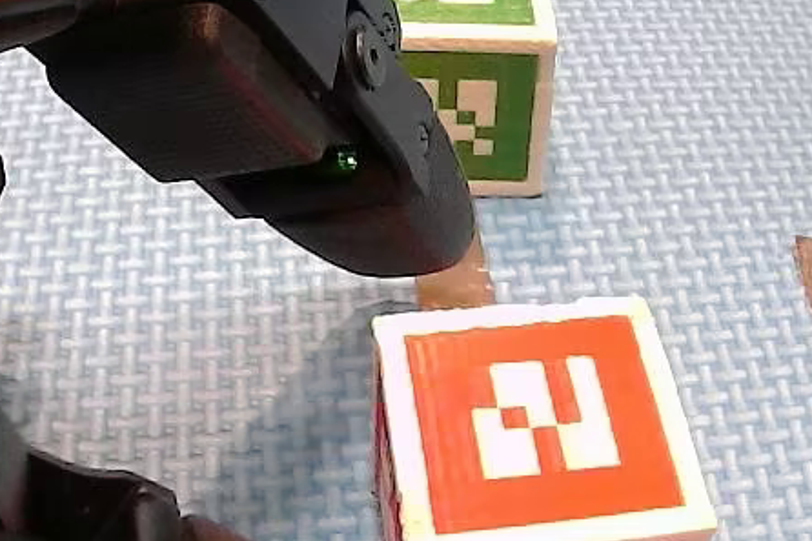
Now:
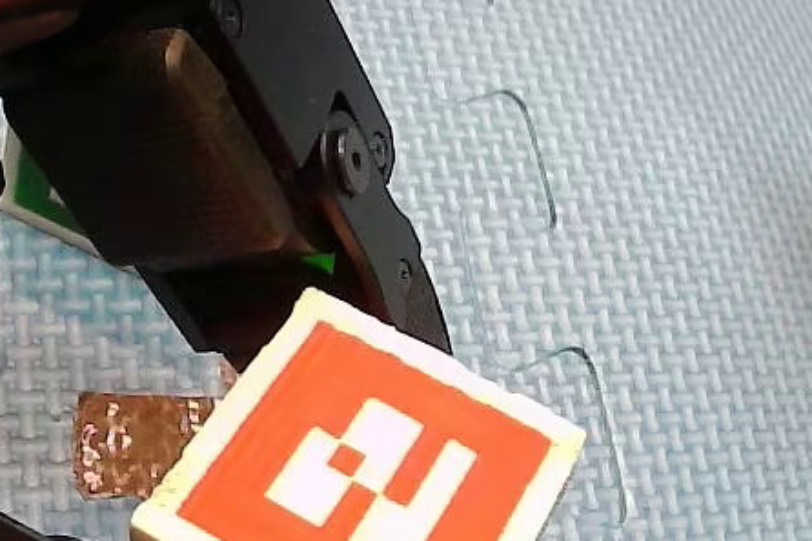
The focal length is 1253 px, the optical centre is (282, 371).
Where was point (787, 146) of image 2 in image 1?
out of view
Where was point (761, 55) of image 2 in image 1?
out of view
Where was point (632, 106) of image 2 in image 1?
out of view
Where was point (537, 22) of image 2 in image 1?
out of view
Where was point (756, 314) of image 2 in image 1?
out of view
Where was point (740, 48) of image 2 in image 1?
out of view
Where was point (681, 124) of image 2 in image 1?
out of view
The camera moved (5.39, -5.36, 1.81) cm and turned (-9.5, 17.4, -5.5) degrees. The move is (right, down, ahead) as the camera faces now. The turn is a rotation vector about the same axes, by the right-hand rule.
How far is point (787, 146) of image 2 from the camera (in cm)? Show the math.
Match in image 1: out of view, so can't triangulate
Depth: about 25.8 cm
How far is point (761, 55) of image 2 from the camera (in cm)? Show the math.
Match in image 1: out of view, so can't triangulate
Depth: about 27.1 cm
